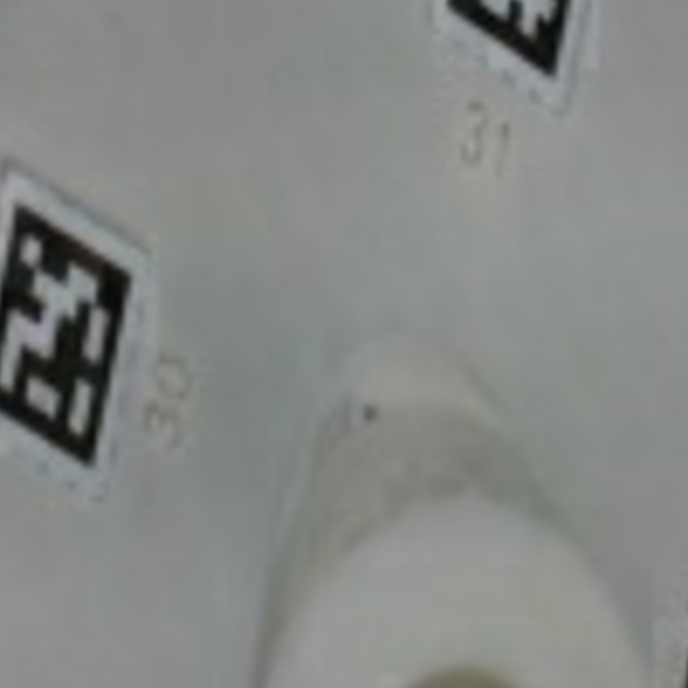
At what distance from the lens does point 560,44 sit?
18.7 centimetres

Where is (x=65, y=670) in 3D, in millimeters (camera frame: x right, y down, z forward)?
(-48, 32, 193)

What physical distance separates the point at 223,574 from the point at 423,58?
0.062 m

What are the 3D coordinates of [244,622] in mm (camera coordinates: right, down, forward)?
(-17, 28, 193)

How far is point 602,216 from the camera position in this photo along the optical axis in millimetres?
189

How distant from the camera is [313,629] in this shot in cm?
10.0

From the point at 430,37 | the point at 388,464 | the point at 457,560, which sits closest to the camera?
the point at 457,560

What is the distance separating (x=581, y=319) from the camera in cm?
19.1

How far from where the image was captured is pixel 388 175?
189mm

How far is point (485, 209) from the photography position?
7.45 inches

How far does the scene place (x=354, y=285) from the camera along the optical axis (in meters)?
0.190

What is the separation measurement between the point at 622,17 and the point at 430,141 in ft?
0.118

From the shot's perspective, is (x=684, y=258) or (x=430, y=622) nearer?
(x=430, y=622)

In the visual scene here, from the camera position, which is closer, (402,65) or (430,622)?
(430,622)

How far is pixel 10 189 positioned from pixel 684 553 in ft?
0.405

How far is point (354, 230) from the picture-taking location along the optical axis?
0.621ft

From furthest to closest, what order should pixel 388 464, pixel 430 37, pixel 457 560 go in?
pixel 430 37 → pixel 388 464 → pixel 457 560

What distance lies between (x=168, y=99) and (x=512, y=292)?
6.3cm

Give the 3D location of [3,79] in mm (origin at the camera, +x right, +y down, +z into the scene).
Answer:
(-58, -25, 186)

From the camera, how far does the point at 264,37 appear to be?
0.613ft

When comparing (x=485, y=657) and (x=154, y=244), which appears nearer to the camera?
(x=485, y=657)

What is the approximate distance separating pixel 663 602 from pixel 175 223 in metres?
0.094
